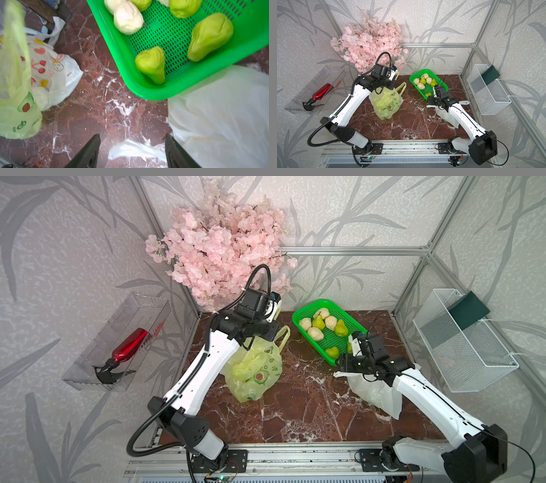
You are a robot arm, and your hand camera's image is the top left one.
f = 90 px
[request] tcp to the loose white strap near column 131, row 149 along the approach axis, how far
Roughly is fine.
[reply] around 4 in
